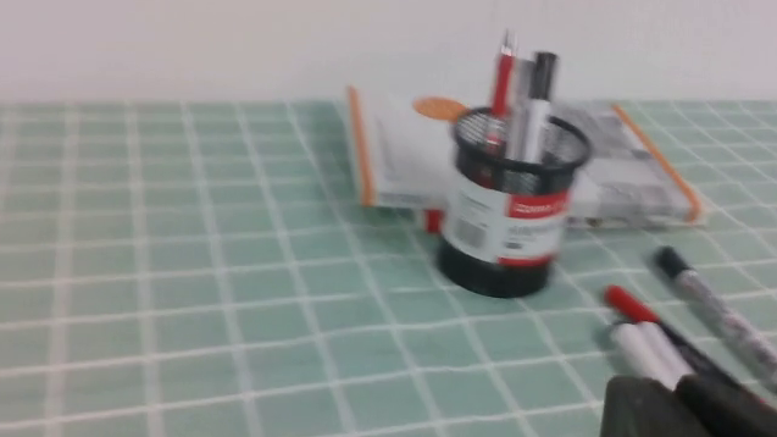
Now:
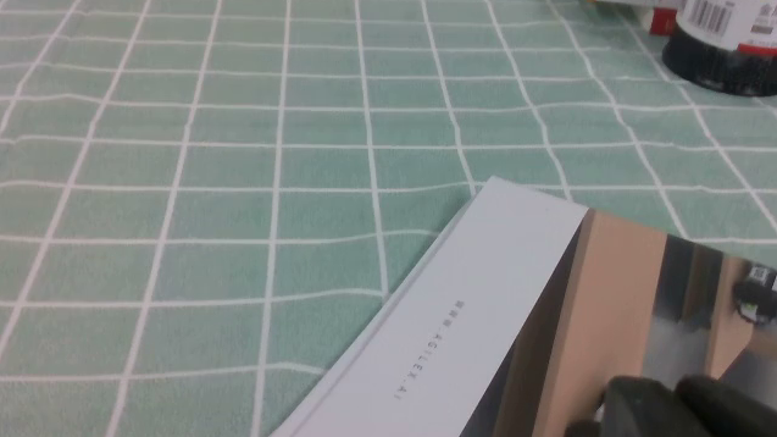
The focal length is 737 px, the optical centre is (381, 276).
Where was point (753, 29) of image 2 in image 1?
[506, 246]
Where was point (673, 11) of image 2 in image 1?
[441, 213]
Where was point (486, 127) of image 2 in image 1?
[272, 367]
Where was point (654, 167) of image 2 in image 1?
[432, 397]
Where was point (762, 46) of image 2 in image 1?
[517, 258]
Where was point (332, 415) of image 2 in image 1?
out of view
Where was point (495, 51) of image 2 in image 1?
[279, 267]
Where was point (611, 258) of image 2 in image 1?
out of view
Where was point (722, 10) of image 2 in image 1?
[478, 229]
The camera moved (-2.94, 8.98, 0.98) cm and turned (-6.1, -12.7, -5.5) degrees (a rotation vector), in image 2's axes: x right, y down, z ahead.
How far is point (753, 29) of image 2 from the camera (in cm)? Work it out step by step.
In image 1: (506, 246)
Lens distortion: small
Corrected for the turn = (506, 246) rotated by (6.1, 12.7, 5.5) degrees = (692, 183)
Parallax in y = 183 − 29 = 154 px
Pixels from centre = 183 − 276 = -93 px
Depth = (focal length × move down − pixels from centre × move ahead) ÷ parallax = (737 × 8.98 − (-93) × 0.98) ÷ 154 = (6618.26 − (-91.14)) ÷ 154 = 6709.4 ÷ 154 = 43.6 cm
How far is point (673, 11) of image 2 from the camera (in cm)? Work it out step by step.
In image 1: (441, 213)
Lens distortion: small
Corrected for the turn = (441, 213) rotated by (6.1, 12.7, 5.5) degrees = (624, 143)
Parallax in y = 143 − 11 = 132 px
Pixels from centre = 143 − 276 = -133 px
Depth = (focal length × move down − pixels from centre × move ahead) ÷ parallax = (737 × 8.98 − (-133) × 0.98) ÷ 132 = (6618.26 − (-130.34)) ÷ 132 = 6748.6 ÷ 132 = 51.1 cm
